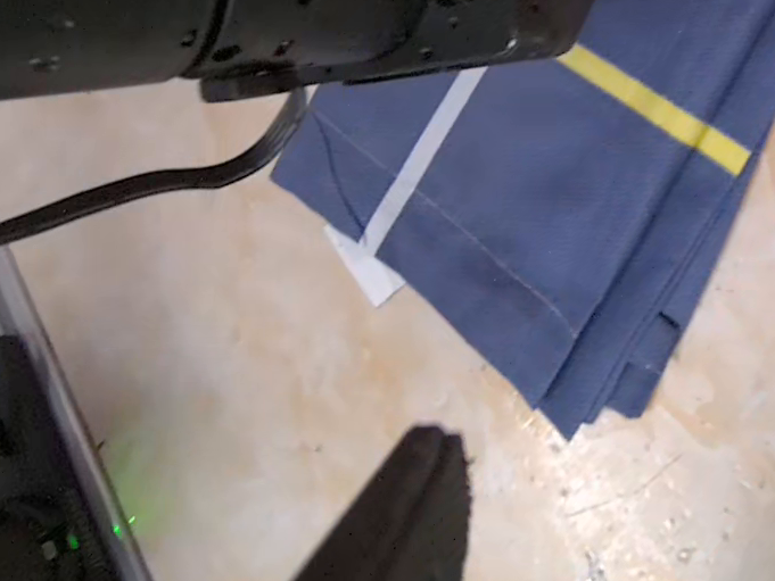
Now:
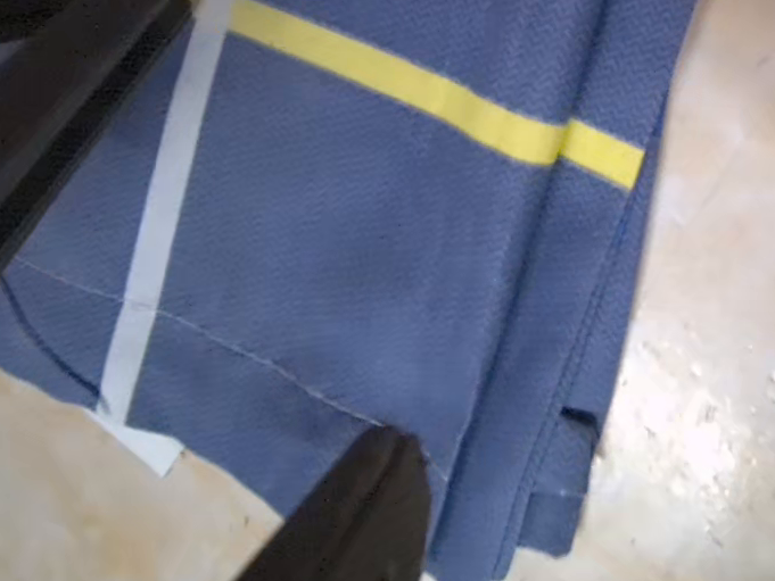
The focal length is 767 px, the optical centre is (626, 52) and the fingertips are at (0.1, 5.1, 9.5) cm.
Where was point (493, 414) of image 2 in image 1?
[615, 301]
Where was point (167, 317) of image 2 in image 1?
[420, 195]
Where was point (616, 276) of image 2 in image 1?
[714, 230]
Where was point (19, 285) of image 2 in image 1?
[336, 149]
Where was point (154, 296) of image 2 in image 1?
[416, 178]
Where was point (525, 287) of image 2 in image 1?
[655, 223]
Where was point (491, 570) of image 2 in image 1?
[585, 414]
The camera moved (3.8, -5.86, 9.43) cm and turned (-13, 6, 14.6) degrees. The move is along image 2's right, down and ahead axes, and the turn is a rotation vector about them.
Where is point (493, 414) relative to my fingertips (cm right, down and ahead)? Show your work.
In image 1: (615, 301)
Lens distortion: small
With the camera's turn undone = (615, 301) rotated by (13, -6, -14.6) degrees = (576, 126)
Parallax in y = 126 − 414 = -288 px
Pixels from centre = 126 − 52 = 74 px
Depth = (focal length × move down − pixels from centre × move ahead) ÷ parallax = (767 × (-5.86) − 74 × 9.43) ÷ (-288) = (-4494.62 − 697.82) ÷ (-288) = -5192.44 ÷ (-288) = 18.0 cm
Right of the camera ≈ -3.1 cm
Down from the camera ≈ 7.9 cm
Offset = (right, down, depth) − fingertips = (-3.1, 7.9, 18.0) − (0.1, 5.1, 9.5) = (-3.2, 2.8, 8.5) cm
Is that point where the fingertips would close? no
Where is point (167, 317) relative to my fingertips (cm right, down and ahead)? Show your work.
In image 1: (420, 195)
Lens distortion: small
With the camera's turn undone = (420, 195) rotated by (13, -6, -14.6) degrees = (359, 81)
Parallax in y = 81 − 317 = -236 px
Pixels from centre = 81 − 52 = 29 px
Depth = (focal length × move down − pixels from centre × move ahead) ÷ parallax = (767 × (-5.86) − 29 × 9.43) ÷ (-236) = (-4494.62 − 273.47) ÷ (-236) = -4768.09 ÷ (-236) = 20.2 cm
Right of the camera ≈ -12.1 cm
Down from the camera ≈ 6.5 cm
Offset = (right, down, depth) − fingertips = (-12.1, 6.5, 20.2) − (0.1, 5.1, 9.5) = (-12.2, 1.4, 10.7) cm
Is that point where the fingertips would close? no
